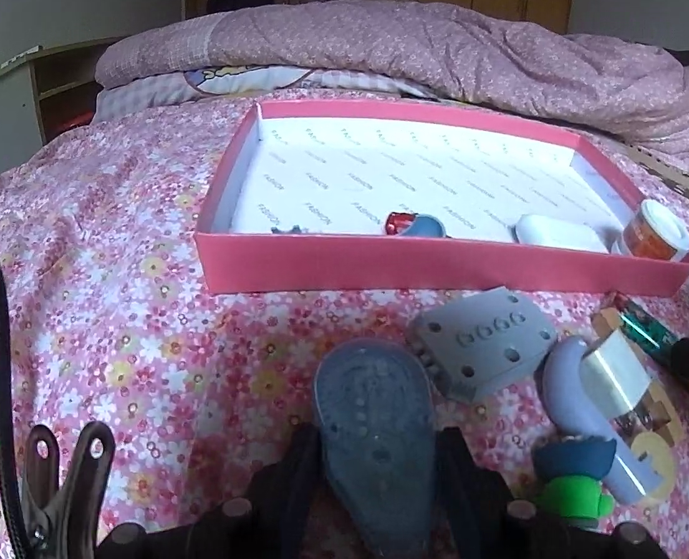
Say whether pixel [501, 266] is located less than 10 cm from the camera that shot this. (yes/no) no
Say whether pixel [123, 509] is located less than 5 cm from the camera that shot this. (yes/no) no
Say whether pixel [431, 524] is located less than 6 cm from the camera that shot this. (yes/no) no
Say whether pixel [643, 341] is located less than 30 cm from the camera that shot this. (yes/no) yes
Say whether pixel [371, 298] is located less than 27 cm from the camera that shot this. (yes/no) yes
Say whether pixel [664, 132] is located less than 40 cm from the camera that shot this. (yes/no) no
